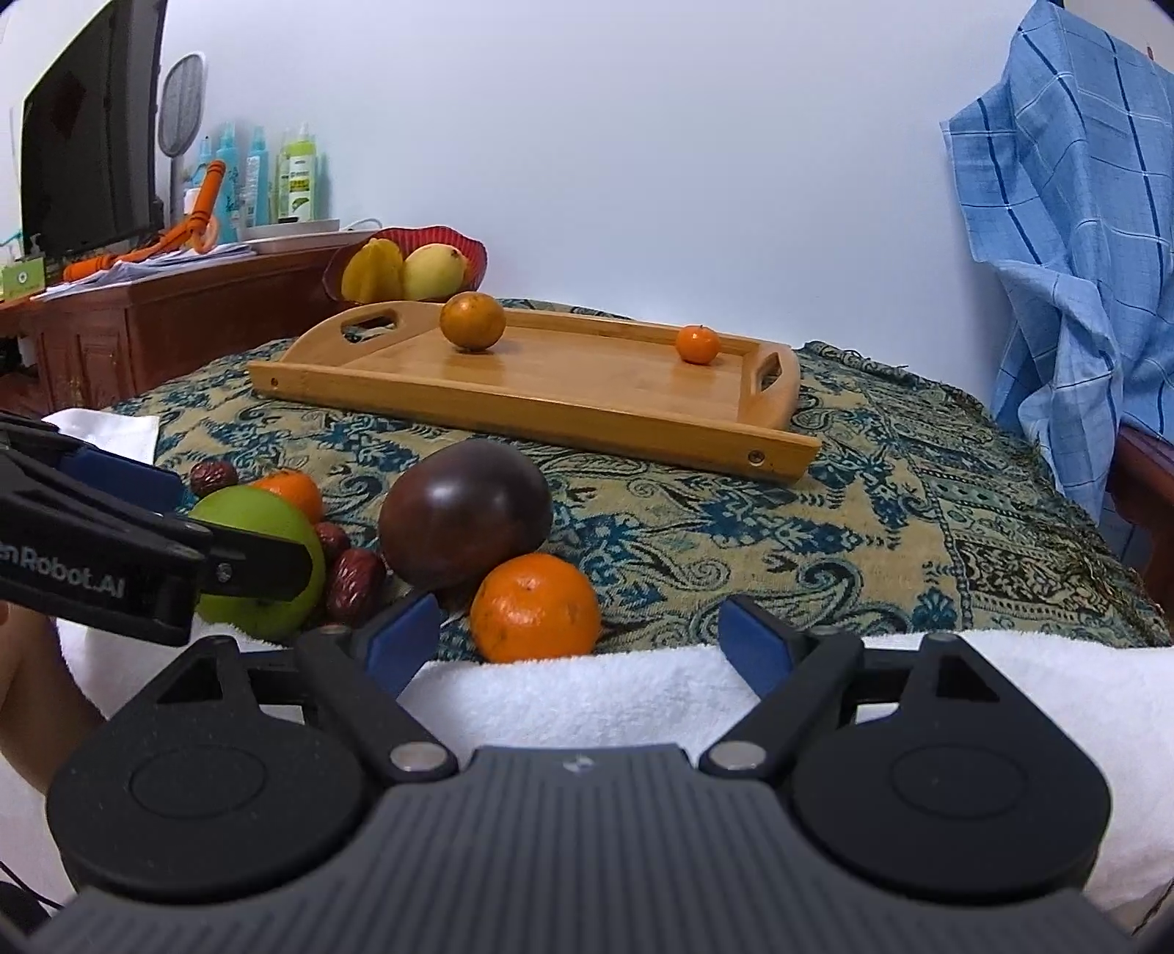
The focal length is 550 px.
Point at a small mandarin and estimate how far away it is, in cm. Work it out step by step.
Position in the image: (698, 343)
Edges: (675, 345), (720, 345)
Apparent span = 720 - 675 = 45 px
Physical span ≈ 3.8 cm
Distance = focal length × physical span / apparent span = 550 × 3.8 / 45 = 46.4 cm
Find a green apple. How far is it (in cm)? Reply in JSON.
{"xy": [260, 510], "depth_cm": 16.8}
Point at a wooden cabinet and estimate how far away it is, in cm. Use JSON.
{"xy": [147, 323], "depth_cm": 44.5}
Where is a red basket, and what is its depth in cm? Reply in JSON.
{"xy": [412, 268], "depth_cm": 60.1}
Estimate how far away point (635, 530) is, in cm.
23.7
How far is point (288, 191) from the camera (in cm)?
73.4
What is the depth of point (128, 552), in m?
0.08
